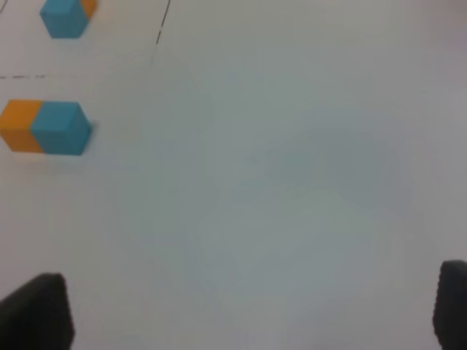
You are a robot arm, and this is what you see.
Gripper fingertips to the cyan block @ (60,127), straight line: at most 20 in? Reply YES or NO. YES
The spot occupied by the orange block @ (20,112) is where the cyan block @ (60,127) needs to end up; what move in the camera's left/right, up/down and forward/back directions gets it there? Measure in inches. left 1.9 in; up 0.7 in; forward 0.6 in
